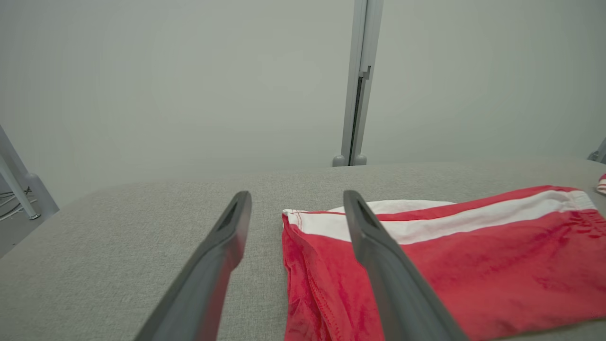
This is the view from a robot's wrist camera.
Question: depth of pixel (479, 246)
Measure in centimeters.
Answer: 20.0

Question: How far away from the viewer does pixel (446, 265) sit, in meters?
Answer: 0.194

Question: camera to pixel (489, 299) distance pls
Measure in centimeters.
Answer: 16.7

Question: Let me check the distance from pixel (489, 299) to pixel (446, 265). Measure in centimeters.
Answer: 3.6

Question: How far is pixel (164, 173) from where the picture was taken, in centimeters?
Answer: 72.7

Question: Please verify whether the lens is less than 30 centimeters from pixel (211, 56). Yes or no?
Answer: no

